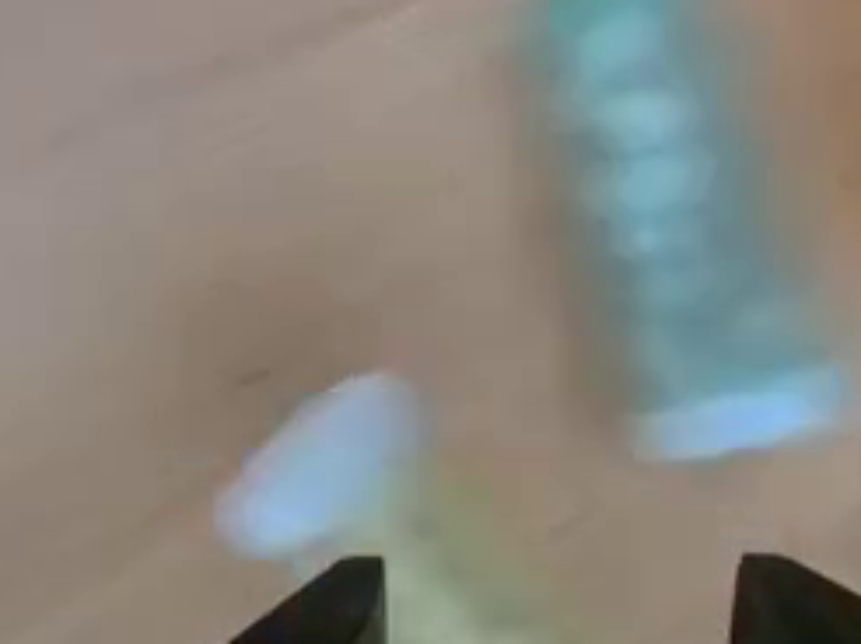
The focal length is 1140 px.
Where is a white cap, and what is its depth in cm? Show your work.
Location: (323, 470)
Edges: (240, 552), (406, 386)
Apparent size = sqrt((406 - 240)^2 + (552 - 386)^2) = 235 px
Real size ≈ 3.2 cm
Distance = focal length * real size / apparent size = 1140 * 3.2 / 235 = 15.5 cm
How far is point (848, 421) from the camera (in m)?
0.17
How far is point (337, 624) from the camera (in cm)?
8.8
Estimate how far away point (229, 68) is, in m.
0.15
